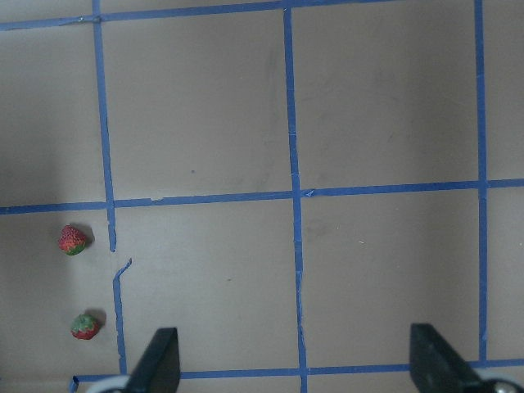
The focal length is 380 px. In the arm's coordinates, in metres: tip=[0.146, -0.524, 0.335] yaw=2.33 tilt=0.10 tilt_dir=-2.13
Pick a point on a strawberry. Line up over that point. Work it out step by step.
Strawberry: at (71, 241)
Where the gripper would land: (282, 239)
Offset right in the image ≈ -0.272 m
Offset up in the image ≈ 0.004 m
Image right, in the arm's axes = (cos(yaw), sin(yaw)) = (cos(2.33), sin(2.33)) = (-0.688, 0.725)
Image up, in the arm's axes = (-sin(yaw), cos(yaw)) = (-0.725, -0.688)
Move = offset right × image right + offset up × image up = -0.272 × (-0.688, 0.725) + 0.004 × (-0.725, -0.688) = (0.184, -0.200) m
New position = tip + move = (0.146, -0.524) + (0.184, -0.200) = (0.330, -0.724) m
Length of the move = √(0.184² + (-0.200)²) = 0.272 m
Lined up before the move (within 0.02 m)? 0.272 ≥ 0.02, so no
